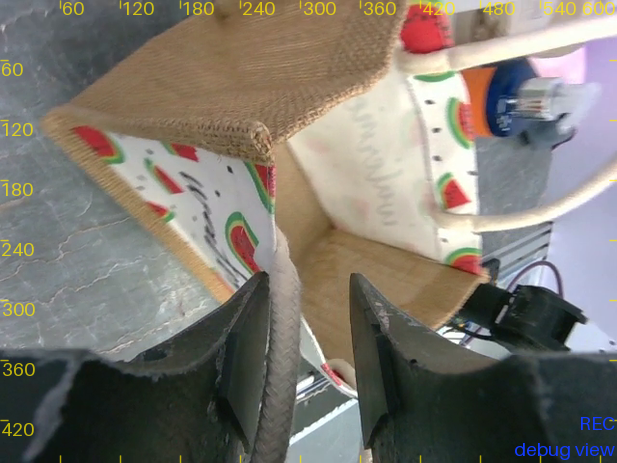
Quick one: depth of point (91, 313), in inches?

10.2 inches.

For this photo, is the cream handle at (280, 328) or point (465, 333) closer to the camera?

The cream handle at (280, 328).

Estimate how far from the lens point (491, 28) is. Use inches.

12.3 inches.

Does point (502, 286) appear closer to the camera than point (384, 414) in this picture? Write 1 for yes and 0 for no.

0

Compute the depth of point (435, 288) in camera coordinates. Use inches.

9.9 inches.

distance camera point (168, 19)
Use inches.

9.4 inches.

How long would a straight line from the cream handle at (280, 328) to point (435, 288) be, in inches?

6.2 inches.

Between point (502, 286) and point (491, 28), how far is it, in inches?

19.5 inches.

